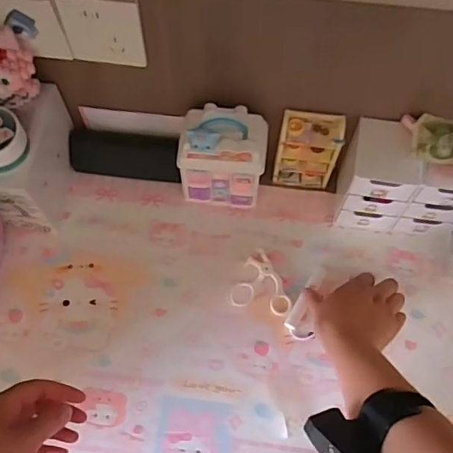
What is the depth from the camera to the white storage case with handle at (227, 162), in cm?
64.8
